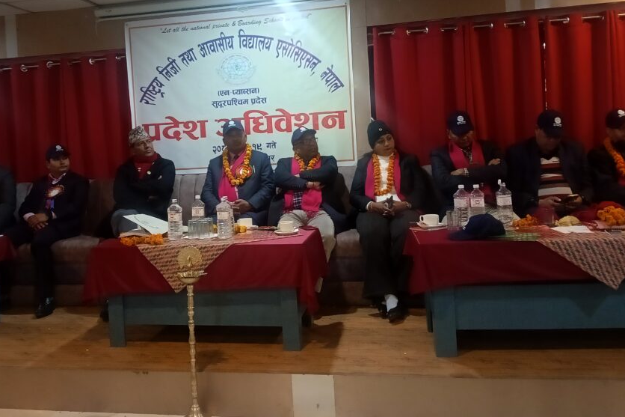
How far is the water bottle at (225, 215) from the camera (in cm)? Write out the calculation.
Edge pixels: (223, 196), (226, 238)
Actual span ≈ 24.4 cm
Span in the image = √((226 - 223)² + (238 - 196)²) = 42 px
Focal length ≈ 600 px
Depth = focal length × actual span / span in the image = 600 × 24.4 / 42 = 348.6 cm
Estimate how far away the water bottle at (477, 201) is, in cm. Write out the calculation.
Edge pixels: (475, 183), (477, 214)
Actual span ≈ 17.4 cm
Span in the image = √((477 - 475)² + (214 - 183)²) = 31 px
Depth = focal length × actual span / span in the image = 600 × 17.4 / 31 = 336.8 cm
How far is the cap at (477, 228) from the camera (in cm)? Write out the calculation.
Edge pixels: (449, 234), (505, 231)
Actual span ≈ 29.2 cm
Span in the image = √((505 - 449)² + (234 - 231)²) = 56 px
Depth = focal length × actual span / span in the image = 600 × 29.2 / 56 = 312.9 cm
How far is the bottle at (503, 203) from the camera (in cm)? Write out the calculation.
Edge pixels: (505, 183), (504, 225)
Actual span ≈ 21.4 cm
Span in the image = √((505 - 504)² + (225 - 183)²) = 42 px
Depth = focal length × actual span / span in the image = 600 × 21.4 / 42 = 305.7 cm
